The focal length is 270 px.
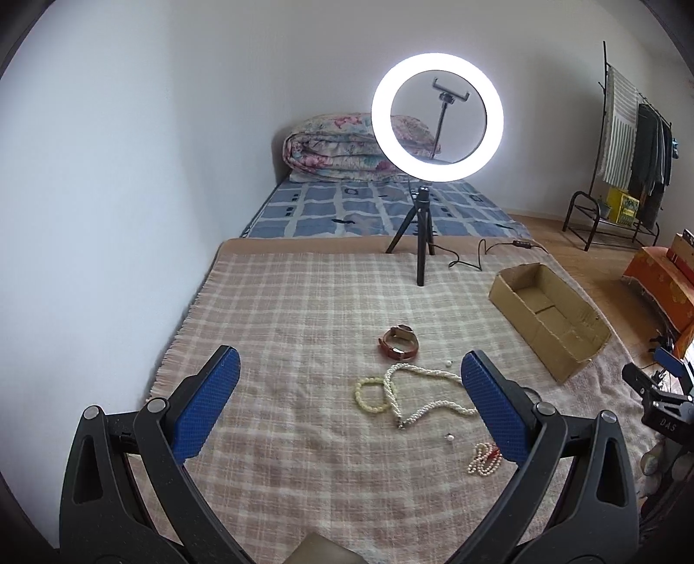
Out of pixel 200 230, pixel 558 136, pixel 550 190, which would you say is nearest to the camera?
pixel 200 230

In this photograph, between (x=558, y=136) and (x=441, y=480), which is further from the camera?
(x=558, y=136)

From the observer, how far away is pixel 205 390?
3.02 inches

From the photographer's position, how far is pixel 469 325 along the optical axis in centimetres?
51.4

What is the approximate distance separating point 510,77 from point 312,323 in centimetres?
205.3

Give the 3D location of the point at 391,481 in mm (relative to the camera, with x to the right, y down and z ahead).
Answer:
(54, 253, 251)

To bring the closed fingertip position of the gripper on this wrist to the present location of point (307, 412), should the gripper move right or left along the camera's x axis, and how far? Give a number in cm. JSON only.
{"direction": "left", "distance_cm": 5.5}

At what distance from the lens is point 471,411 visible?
0.334 metres

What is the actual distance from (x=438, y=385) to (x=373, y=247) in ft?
1.598

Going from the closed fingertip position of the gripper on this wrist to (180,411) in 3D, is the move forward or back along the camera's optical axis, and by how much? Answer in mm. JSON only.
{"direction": "back", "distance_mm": 68}

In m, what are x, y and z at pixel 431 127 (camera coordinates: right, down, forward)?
(0.543, -0.948, 1.487)

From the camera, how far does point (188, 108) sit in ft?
1.314

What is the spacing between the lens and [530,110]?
4.415 ft

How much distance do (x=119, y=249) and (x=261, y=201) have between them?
79.2cm

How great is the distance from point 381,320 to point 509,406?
454mm

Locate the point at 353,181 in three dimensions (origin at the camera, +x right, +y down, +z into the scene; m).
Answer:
(0.026, -0.436, 1.221)

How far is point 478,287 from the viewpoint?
648mm

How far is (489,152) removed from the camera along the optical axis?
0.433 m

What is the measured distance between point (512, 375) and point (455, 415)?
15.0cm

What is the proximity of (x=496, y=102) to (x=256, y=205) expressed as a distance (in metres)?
0.877

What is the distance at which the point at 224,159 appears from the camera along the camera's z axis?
0.639 m

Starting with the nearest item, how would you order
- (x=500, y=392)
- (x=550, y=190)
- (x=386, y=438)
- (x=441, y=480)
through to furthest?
(x=500, y=392) < (x=441, y=480) < (x=386, y=438) < (x=550, y=190)

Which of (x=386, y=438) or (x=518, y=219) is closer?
(x=386, y=438)

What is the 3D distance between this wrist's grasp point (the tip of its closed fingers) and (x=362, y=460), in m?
0.247

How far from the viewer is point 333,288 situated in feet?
1.979

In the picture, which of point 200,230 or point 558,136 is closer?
point 200,230

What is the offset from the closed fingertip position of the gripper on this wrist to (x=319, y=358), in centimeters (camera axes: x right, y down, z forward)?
(-4.6, 10.4, 29.2)
